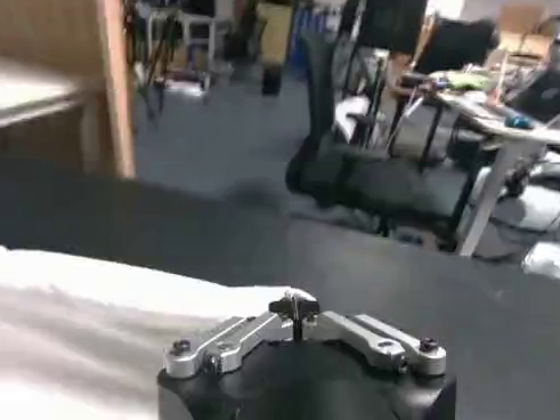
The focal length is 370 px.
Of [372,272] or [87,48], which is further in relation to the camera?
[87,48]

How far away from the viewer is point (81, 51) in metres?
1.308

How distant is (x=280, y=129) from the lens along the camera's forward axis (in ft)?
12.749

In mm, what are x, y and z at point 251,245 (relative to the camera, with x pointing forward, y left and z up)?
(448, 35, -43)

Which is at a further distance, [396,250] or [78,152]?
[78,152]

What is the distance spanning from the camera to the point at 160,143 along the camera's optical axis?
3.053m

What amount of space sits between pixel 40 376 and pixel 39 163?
0.416 metres

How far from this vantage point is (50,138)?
115.4 centimetres

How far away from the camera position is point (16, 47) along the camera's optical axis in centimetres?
131.8

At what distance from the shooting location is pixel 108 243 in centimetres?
41.3

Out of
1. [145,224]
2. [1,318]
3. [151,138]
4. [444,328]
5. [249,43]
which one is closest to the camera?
[1,318]

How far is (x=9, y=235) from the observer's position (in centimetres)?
40.0

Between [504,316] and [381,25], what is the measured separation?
1949 millimetres

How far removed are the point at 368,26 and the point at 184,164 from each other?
1.545 meters

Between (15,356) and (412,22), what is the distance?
2.140m

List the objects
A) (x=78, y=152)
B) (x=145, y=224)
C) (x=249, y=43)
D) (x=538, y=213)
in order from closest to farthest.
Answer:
1. (x=145, y=224)
2. (x=78, y=152)
3. (x=538, y=213)
4. (x=249, y=43)

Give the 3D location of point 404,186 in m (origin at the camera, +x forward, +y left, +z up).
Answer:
(1.685, -0.560, 0.105)

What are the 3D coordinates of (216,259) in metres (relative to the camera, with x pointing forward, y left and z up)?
(0.416, 0.072, -0.056)

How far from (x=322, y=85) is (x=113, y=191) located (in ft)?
3.865

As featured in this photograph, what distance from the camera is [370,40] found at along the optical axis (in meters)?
2.039

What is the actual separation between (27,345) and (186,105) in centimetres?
411.4

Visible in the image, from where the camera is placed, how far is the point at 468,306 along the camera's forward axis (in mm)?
403

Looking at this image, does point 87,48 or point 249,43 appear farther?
point 249,43
